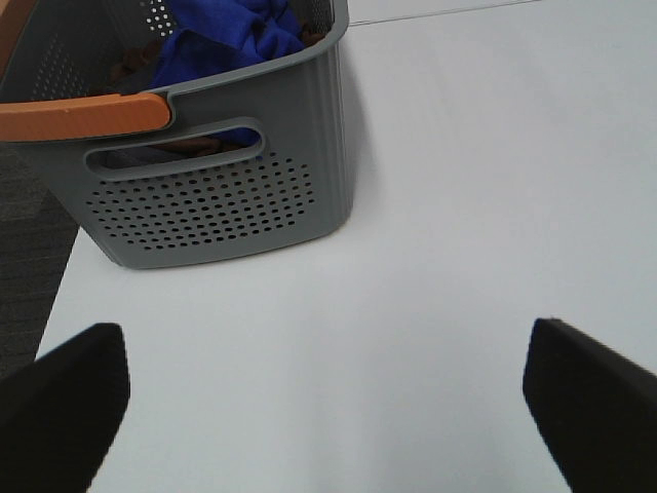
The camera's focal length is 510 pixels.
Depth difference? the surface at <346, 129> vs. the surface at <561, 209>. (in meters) The surface at <346, 129> is farther by 0.104 m.
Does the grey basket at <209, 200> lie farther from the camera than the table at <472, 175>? No
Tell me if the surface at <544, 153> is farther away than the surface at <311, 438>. Yes
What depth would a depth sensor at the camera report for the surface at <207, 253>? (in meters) It's 0.438 m away.
